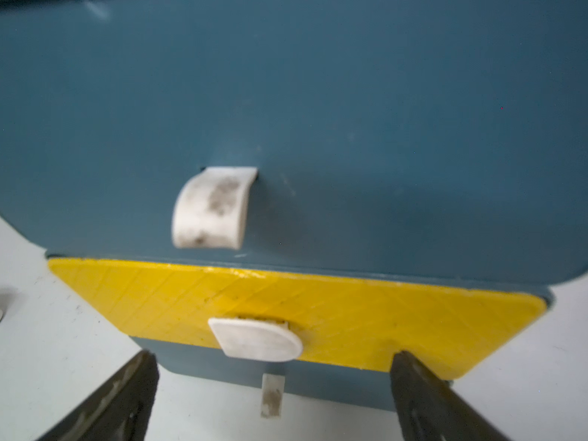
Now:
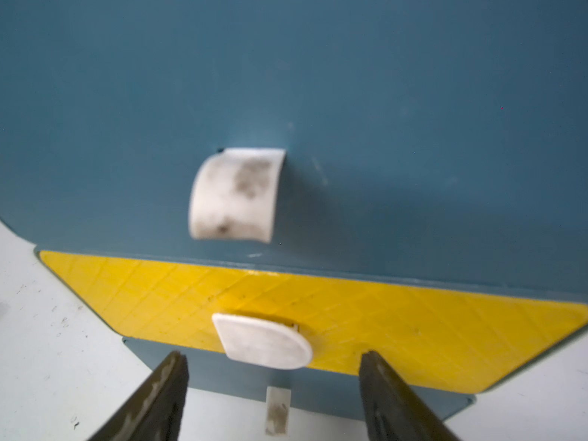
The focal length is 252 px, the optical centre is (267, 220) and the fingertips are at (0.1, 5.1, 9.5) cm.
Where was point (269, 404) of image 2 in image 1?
[265, 390]
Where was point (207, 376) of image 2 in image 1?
[209, 368]
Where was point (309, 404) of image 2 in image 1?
[302, 390]
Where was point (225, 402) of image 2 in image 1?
[224, 389]
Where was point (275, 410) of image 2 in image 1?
[269, 395]
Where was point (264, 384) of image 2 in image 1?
[260, 372]
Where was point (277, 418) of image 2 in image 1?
[271, 401]
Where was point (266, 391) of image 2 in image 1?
[262, 378]
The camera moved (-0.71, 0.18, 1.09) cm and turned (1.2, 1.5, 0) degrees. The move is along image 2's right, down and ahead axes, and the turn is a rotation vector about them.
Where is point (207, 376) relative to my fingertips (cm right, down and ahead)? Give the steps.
Match in image 1: (209, 368)
Lens distortion: small
With the camera's turn undone = (209, 368) rotated by (-1.2, -1.5, 0) degrees = (201, 376)
Parallax in x = 201 - 207 = -6 px, too small to triangulate
Depth: about 16.6 cm
Right of the camera: about -4.0 cm
Down from the camera: about 9.6 cm
From the fingertips = (right, down, depth) - fingertips = (-4.0, 9.6, 16.6) - (0.1, 5.1, 9.5) = (-4.1, 4.5, 7.1) cm
Between the fingers? no
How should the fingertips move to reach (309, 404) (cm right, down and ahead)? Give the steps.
Match in image 1: (302, 390)
Lens distortion: small
With the camera's turn undone = (302, 390) rotated by (-1.2, -1.5, 0) degrees = (296, 397)
Parallax in x = 296 - 309 = -13 px
Pixels from centre = 296 - 267 = 29 px
Depth = (focal length * move right - pixels from centre * move ahead) / parallax = (252 * (-0.71) - 29 * 1.09) / (-13) = (-178.92 - 31.61) / (-13) = -210.53 / (-13) = 16.2 cm
Right of the camera: about 2.7 cm
Down from the camera: about 11.1 cm
From the fingertips = (right, down, depth) - fingertips = (2.7, 11.1, 16.2) - (0.1, 5.1, 9.5) = (2.6, 6.0, 6.7) cm
Between the fingers? no
